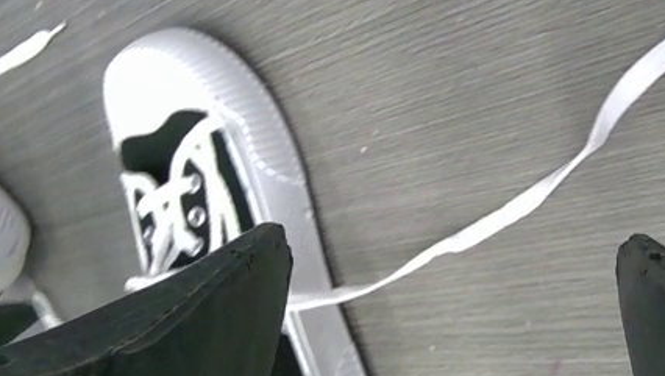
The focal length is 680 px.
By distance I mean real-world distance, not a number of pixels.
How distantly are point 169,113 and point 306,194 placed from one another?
0.253 feet

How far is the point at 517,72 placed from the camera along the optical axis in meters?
0.27

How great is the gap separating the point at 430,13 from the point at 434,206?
87mm

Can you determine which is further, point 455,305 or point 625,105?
point 455,305

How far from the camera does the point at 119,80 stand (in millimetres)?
367

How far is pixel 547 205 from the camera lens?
27.1cm

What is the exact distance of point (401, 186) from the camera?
0.32 meters

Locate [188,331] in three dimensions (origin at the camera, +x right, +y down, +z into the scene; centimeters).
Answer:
(-1.9, 2.0, 10.0)

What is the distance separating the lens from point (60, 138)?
1.612ft

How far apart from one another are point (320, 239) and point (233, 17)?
123mm

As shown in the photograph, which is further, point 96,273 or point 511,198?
point 96,273

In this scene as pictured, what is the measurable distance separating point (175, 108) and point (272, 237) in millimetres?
221

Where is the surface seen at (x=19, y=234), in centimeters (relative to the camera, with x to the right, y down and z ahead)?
(-21.6, 3.2, 52.7)

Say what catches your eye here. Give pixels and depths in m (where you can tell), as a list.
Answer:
- shoe [174,80]: 0.344 m
- lace [642,88]

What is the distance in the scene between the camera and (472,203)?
29.5 cm

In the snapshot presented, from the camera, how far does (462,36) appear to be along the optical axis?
27.7cm

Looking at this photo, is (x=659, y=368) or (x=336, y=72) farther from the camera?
(x=336, y=72)

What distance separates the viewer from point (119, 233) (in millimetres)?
475
